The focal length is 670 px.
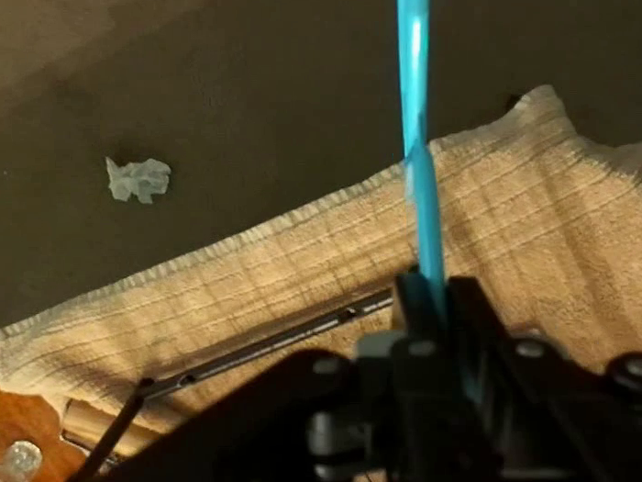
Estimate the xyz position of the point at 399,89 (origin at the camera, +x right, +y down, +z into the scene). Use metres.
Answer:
(0.144, -0.278, 1.245)

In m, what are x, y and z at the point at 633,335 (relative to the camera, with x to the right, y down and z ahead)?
(0.249, 0.076, 0.541)

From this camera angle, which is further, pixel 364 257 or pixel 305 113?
pixel 305 113

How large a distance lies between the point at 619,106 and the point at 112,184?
97.8 cm

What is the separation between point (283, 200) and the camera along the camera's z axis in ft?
4.441

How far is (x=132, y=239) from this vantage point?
4.691ft

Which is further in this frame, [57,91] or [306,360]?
[57,91]

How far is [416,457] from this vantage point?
9.0 cm

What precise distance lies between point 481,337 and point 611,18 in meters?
1.171

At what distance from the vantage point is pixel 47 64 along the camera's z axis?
4.341ft

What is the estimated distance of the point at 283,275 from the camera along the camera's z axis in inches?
22.39

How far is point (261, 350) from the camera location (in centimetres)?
57.5

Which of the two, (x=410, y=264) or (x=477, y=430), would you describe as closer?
(x=477, y=430)

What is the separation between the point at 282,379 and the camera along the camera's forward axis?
0.116m

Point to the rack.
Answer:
(270,349)

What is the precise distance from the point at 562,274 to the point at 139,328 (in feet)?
1.208

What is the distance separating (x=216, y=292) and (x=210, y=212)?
81.7cm

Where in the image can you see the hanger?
(413,39)

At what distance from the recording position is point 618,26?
1147 millimetres
